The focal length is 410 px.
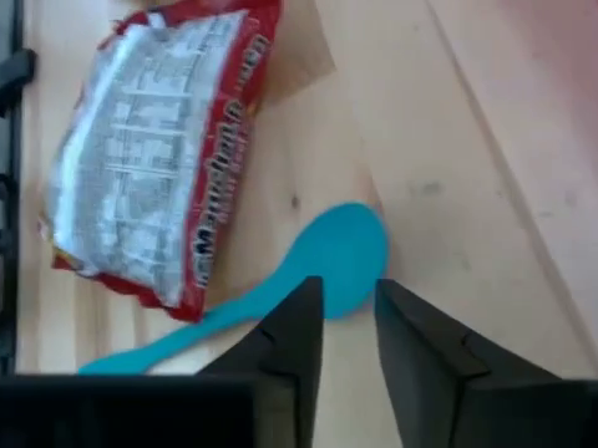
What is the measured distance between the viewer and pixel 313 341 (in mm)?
80

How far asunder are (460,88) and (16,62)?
1.070ft

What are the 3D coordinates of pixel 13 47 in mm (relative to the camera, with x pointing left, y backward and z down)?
(234, -337, -144)

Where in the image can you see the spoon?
(289,280)

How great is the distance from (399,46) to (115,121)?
0.12 m

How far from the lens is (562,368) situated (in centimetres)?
11.0

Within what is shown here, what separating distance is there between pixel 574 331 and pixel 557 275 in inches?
0.63

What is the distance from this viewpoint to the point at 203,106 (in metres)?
0.16

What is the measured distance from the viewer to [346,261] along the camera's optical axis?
143 millimetres

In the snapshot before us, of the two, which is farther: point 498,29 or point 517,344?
point 498,29

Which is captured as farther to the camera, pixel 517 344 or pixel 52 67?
pixel 52 67

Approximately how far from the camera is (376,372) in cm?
13.5

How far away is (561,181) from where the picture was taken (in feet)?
0.39

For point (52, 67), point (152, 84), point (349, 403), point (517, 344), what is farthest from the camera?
point (52, 67)

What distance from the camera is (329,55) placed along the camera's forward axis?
17.4 cm

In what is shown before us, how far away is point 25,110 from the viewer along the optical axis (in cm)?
30.2

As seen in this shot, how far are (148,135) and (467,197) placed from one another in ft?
0.40

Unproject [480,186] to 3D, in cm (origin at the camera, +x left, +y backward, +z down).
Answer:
(-6.0, -13.2, -1.3)
